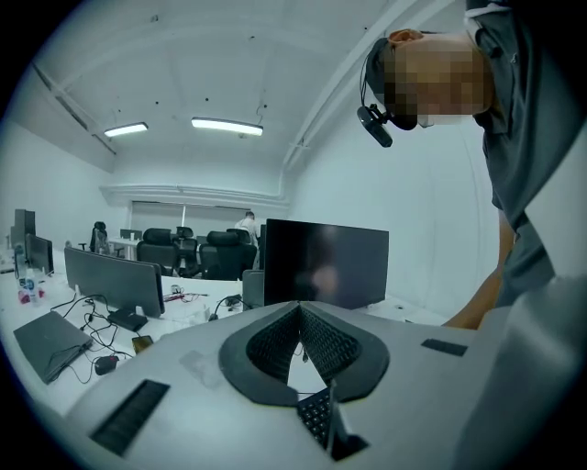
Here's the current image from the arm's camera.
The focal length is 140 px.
The spot at pixel (241,123) is at a depth of 5 feet.
The z-distance from the camera to the spot at pixel (389,209) is 3 feet.
A straight line from the spot at pixel (241,123) to the spot at pixel (238,241) would be 6 feet long.
Along the camera's viewing axis, the spot at pixel (190,274) is 6 feet out.
Of the spot at pixel (204,136) and the spot at pixel (306,251), the one sitting further away is the spot at pixel (204,136).
From the look of it, the spot at pixel (238,241) is 5 feet from the camera.
The direct distance between the spot at pixel (190,274) and the spot at pixel (204,136) works out to 9 feet.
